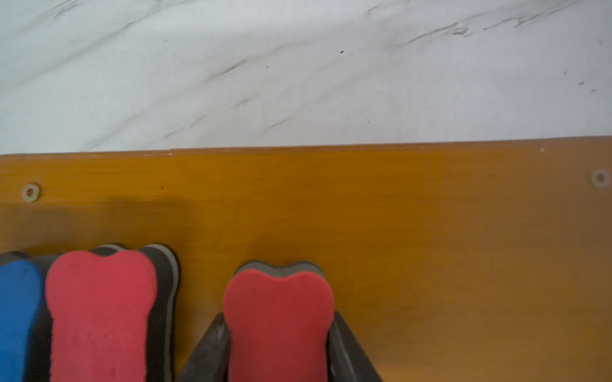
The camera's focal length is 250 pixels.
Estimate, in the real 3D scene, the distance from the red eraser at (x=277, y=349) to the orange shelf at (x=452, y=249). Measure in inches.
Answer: around 3.2 inches
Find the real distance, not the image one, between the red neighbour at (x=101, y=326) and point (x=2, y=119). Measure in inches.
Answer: around 12.1 inches
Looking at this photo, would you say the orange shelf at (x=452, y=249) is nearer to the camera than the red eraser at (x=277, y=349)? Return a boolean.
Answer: false
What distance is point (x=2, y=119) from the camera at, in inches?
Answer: around 8.8 inches
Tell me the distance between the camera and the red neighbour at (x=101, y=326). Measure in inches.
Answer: around 3.1 inches
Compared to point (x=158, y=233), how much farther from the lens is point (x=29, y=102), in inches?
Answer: around 5.0 inches
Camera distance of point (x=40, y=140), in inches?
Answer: around 9.0 inches
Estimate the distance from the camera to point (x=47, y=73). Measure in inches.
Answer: around 9.1 inches
